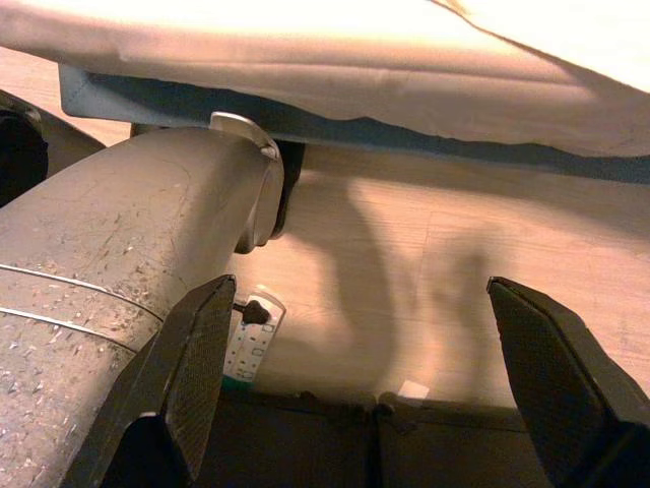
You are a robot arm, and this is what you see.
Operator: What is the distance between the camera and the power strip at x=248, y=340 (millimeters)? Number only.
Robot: 671
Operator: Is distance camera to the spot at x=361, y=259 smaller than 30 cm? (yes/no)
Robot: No
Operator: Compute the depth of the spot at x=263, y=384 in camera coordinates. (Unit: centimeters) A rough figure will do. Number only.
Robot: 67
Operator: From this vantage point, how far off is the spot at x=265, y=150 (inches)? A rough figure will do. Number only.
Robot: 10
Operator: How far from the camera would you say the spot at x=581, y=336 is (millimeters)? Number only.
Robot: 81
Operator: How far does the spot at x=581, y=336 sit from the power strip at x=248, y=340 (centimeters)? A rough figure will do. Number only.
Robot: 63
